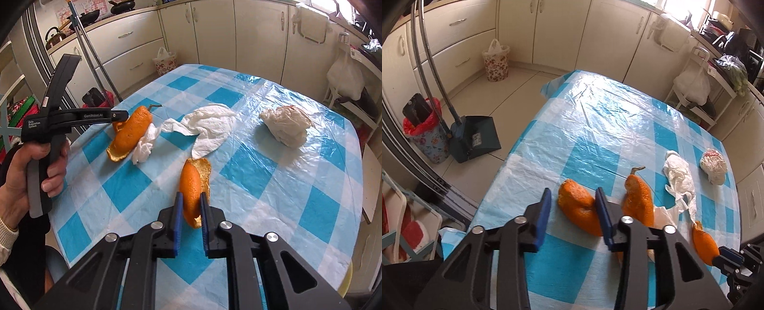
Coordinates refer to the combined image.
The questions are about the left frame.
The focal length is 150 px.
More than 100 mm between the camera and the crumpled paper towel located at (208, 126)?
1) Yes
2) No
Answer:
1)
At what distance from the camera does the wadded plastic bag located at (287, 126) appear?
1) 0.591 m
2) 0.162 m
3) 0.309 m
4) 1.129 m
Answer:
2)
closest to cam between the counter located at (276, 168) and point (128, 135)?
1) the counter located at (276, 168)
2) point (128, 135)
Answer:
1)
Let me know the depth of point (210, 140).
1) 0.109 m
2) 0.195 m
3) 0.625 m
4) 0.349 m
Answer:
2)
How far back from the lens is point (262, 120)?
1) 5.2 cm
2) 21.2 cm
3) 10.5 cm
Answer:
2)
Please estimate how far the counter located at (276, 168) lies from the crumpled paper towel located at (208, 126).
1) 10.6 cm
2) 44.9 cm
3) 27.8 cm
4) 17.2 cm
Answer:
1)
